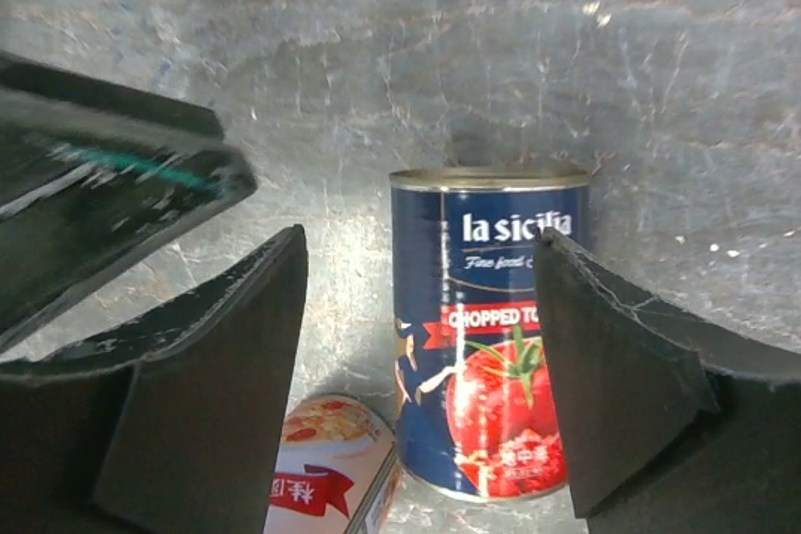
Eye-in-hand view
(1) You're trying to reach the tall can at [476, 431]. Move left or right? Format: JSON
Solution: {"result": "right"}
